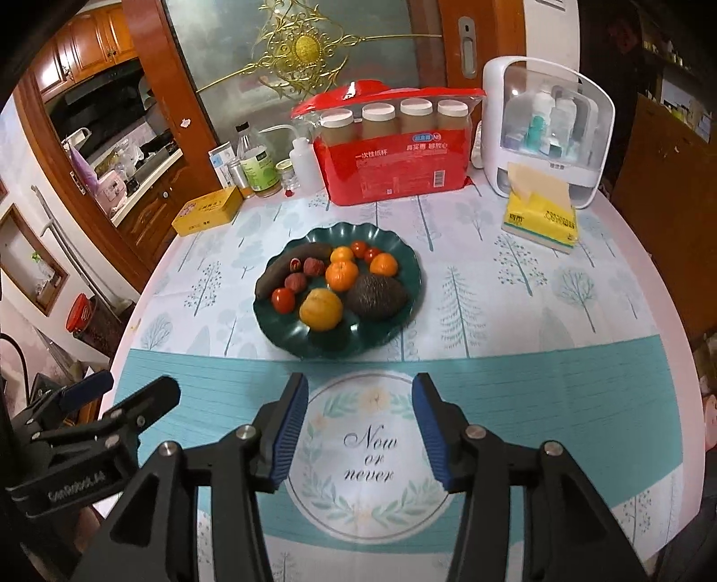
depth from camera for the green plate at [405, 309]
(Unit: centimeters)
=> 33.7
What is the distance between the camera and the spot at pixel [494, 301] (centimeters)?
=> 34.7
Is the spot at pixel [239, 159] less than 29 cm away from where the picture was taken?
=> No.
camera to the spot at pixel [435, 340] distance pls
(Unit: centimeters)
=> 33.2
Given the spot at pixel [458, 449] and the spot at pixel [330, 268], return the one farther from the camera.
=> spot at pixel [330, 268]
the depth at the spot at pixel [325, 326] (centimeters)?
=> 33.4
